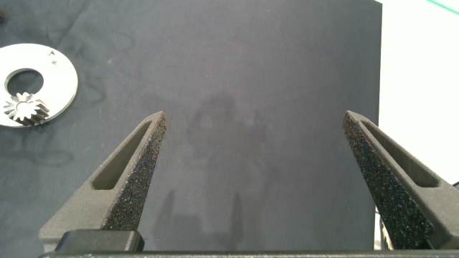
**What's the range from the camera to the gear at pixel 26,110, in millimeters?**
324 millimeters.

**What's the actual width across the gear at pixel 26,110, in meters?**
0.052 meters.

